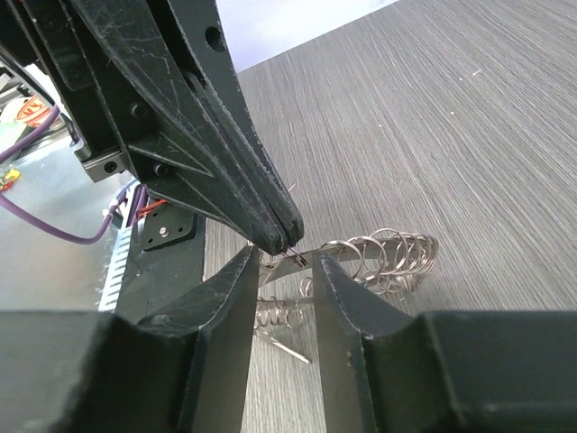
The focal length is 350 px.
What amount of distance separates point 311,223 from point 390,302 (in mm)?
110

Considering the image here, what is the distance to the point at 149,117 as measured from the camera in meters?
0.148

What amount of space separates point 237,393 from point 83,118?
127 mm

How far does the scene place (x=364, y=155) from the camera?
0.369 m

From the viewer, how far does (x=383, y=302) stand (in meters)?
0.090

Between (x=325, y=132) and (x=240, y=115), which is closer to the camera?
(x=240, y=115)

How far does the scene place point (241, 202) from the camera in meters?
0.129

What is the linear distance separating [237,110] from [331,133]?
0.294m

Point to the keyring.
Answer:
(387,257)

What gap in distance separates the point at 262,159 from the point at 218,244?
0.829ft

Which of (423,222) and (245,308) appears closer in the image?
(245,308)

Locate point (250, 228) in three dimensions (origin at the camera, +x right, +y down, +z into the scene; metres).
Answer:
(-0.015, 0.005, 0.135)

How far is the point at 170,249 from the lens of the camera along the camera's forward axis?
39.0 centimetres

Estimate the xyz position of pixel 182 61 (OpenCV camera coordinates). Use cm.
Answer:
(-3.9, -5.6, 12.6)

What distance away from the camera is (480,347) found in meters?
0.032

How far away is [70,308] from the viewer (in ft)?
1.285

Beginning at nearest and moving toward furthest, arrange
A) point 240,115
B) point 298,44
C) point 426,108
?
point 240,115, point 426,108, point 298,44

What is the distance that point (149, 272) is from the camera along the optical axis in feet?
1.239
